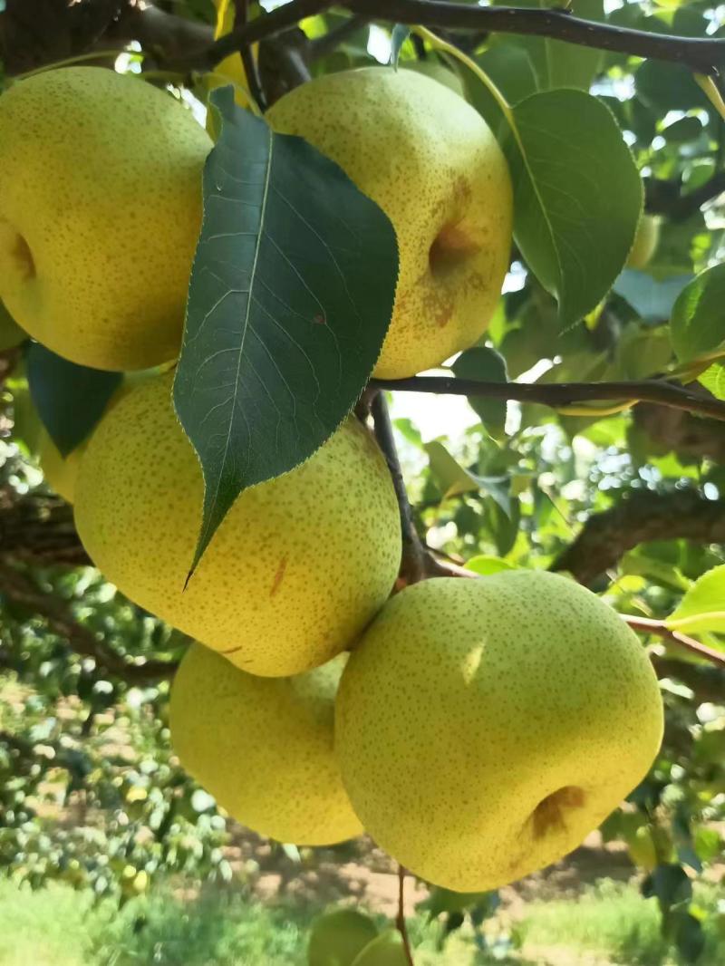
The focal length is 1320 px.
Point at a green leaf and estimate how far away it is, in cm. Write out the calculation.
Position in the image: (278, 307)
Edge pixels: (193, 566), (298, 137)
Size in pixels = sqrt((298 - 193)^2 + (566 - 137)^2) = 442 px
Real size: about 10.0 cm
Distance from the camera = focal length * real size / size in pixels = 1320 * 10.0 / 442 = 29.9 cm
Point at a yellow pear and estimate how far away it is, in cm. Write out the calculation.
Position in the image: (495, 723)
Edge pixels: (362, 819), (625, 625)
Size in pixels = sqrt((625 - 362)^2 + (819 - 625)^2) = 327 px
Real size: about 9.3 cm
Distance from the camera = focal length * real size / size in pixels = 1320 * 9.3 / 327 = 37.5 cm
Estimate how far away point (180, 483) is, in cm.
35.7
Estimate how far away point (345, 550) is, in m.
0.366
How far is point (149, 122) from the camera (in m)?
0.344
